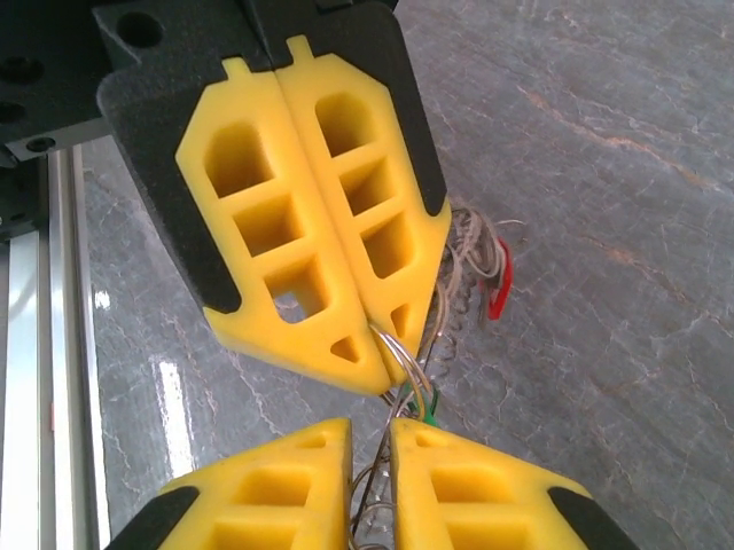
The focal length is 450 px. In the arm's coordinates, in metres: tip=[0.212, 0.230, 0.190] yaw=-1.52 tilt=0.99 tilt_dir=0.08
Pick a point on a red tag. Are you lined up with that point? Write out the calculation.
Red tag: pixel (496, 308)
Spot straight below the gripper: (386, 499)
Gap right in the image ≈ 0.073 m
Gap up in the image ≈ 0.110 m
Image right, in the arm's axes = (cos(yaw), sin(yaw)) = (cos(-1.52), sin(-1.52)) = (0.051, -0.999)
Image up, in the arm's axes = (-sin(yaw), cos(yaw)) = (0.999, 0.051)
Move = gap right · image right + gap up · image up = 0.073 · (0.051, -0.999) + 0.110 · (0.999, 0.051) = (0.114, -0.067) m
New position = tip + move = (0.212, 0.230) + (0.114, -0.067) = (0.326, 0.163) m
Distance to move = √(0.114² + (-0.067)²) = 0.132 m
Lined up (within 0.02 m)? 0.132 ≥ 0.02, so no
